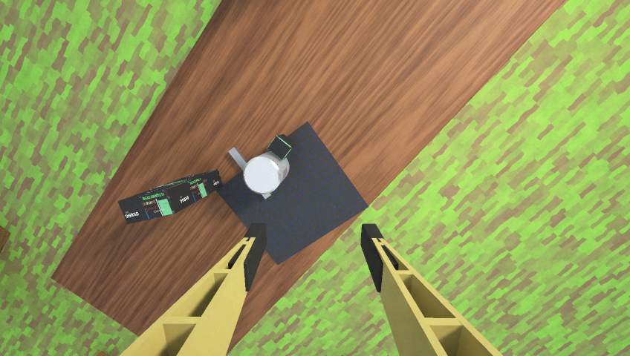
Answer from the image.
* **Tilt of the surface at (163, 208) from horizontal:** 0°
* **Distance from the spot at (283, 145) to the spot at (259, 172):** 0.070m
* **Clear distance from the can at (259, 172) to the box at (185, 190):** 0.098m
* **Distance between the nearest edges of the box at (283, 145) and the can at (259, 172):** 0.006m
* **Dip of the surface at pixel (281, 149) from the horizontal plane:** 0°
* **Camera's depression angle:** 77°
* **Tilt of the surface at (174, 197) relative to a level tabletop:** 90°
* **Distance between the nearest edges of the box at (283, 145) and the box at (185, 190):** 0.154m
